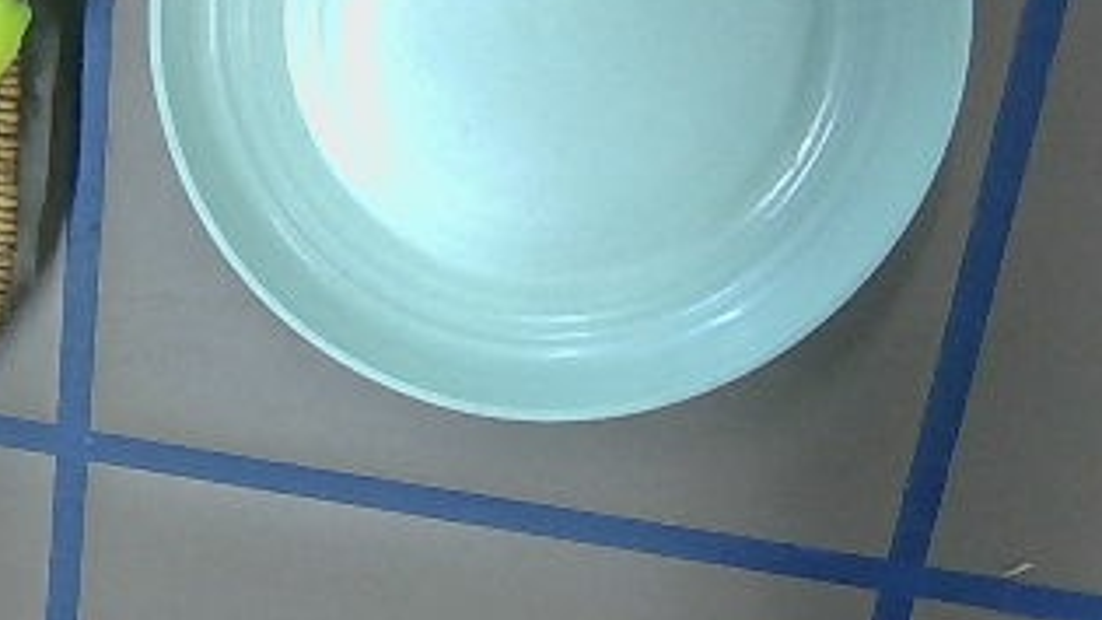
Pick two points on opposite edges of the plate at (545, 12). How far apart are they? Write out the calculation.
True span: about 19.6 cm
Edge pixels: (152, 12), (970, 12)
Span in pixels = 970 - 152 = 818 px
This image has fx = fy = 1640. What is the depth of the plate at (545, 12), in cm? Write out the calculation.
Distance = focal length * true span / span in pixels = 1640 * 19.6 / 818 = 39.3 cm
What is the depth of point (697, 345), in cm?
41.8
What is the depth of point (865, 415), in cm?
43.8
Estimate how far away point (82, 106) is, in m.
0.446
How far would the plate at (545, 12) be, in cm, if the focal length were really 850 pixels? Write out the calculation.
Distance = focal length * true span / span in pixels = 850 * 19.6 / 818 = 20.4 cm
